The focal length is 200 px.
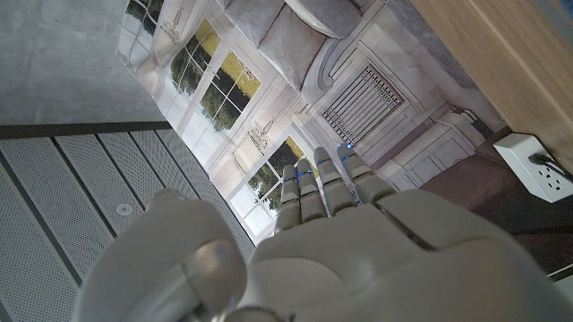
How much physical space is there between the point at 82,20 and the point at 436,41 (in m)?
1.34

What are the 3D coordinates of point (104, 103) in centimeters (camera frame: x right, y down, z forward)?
(-118.2, -38.6, 131.8)

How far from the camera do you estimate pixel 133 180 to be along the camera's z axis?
1.38 metres

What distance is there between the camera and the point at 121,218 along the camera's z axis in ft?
3.85

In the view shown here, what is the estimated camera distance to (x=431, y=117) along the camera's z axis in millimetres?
543

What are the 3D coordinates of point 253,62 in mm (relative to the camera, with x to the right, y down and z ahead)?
(-100, -331, 685)

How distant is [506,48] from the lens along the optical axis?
1.153ft

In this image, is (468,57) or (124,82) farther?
(124,82)

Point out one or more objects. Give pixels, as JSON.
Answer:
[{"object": "white power strip", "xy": [535, 167]}]

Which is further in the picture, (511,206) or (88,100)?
(88,100)

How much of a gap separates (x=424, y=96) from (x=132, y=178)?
1.67m

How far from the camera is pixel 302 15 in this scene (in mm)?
602

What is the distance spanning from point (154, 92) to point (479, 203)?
124.6 cm

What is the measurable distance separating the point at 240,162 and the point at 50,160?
1.09 meters

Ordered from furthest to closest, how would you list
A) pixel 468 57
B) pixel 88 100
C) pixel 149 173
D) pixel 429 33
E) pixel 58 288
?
pixel 149 173 > pixel 88 100 > pixel 58 288 > pixel 429 33 > pixel 468 57

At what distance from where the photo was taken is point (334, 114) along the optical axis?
62.6 cm

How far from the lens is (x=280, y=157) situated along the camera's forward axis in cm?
72.1

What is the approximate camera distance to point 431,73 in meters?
0.53
